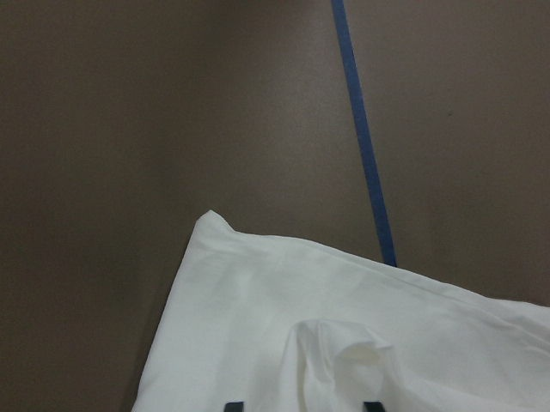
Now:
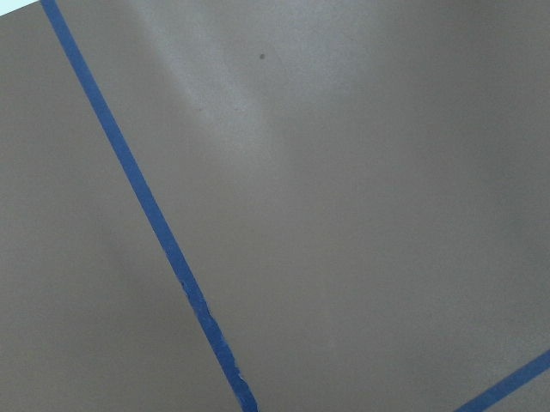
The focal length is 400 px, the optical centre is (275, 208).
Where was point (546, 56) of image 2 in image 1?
[258, 124]
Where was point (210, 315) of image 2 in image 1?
out of view
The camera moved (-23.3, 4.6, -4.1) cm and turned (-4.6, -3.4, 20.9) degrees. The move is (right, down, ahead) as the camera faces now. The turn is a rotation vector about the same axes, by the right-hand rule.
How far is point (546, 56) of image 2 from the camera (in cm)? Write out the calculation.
Match in image 1: (258, 124)
Lens distortion: small
Without the rotation = (258, 124) rotated by (4.6, 3.4, -20.9) degrees = (246, 98)
Parallax in x = 246 - 546 = -300 px
Pixels from centre = 246 - 275 = -29 px
Depth = (focal length × move right - pixels from centre × move ahead) / parallax = (400 × (-23.3) - (-29) × (-4.1)) / (-300) = (-9320 - 118.9) / (-300) = -9438.9 / (-300) = 31.5 cm
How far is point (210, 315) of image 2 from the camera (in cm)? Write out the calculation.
Match in image 1: out of view, so can't triangulate
Depth ≈ 27.0 cm
